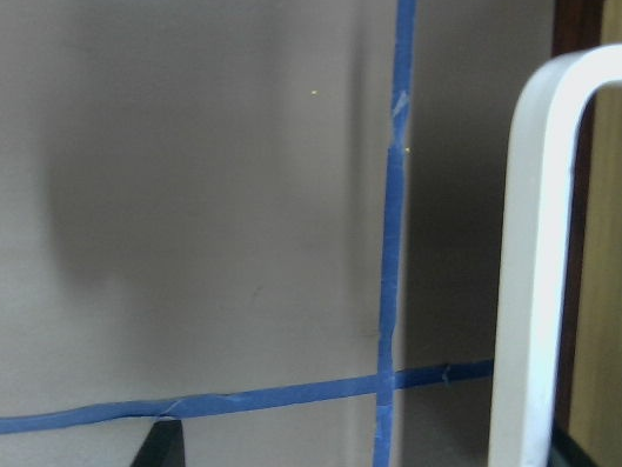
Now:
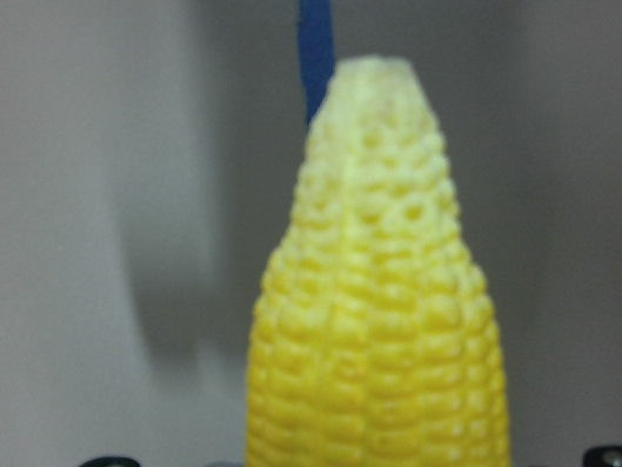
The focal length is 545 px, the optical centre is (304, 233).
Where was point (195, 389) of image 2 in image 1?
out of view
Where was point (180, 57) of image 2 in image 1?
out of view
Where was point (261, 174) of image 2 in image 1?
out of view
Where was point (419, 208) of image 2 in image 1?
out of view
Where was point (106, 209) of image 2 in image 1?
out of view
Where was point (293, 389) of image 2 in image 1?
out of view
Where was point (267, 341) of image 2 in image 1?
out of view
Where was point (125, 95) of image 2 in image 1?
out of view
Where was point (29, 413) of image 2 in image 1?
out of view
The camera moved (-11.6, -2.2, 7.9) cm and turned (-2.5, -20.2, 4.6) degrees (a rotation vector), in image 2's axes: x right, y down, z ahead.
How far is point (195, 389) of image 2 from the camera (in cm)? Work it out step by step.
In image 1: out of view, so can't triangulate
Estimated depth ≈ 17.5 cm
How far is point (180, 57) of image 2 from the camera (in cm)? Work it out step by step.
In image 1: out of view, so can't triangulate
Estimated depth ≈ 15.6 cm
